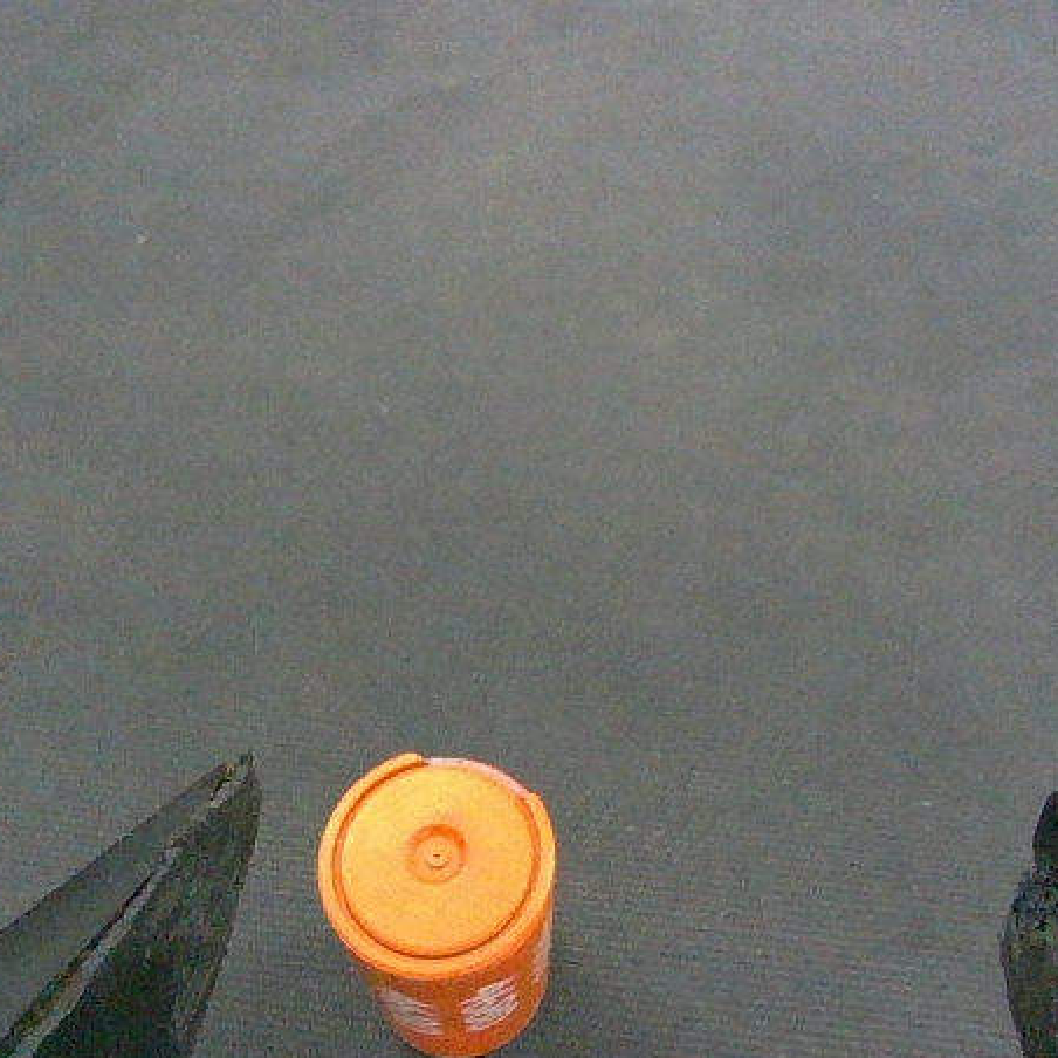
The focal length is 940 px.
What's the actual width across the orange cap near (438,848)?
I'd say 0.044 m.
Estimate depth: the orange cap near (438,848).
0.185 m, roughly.
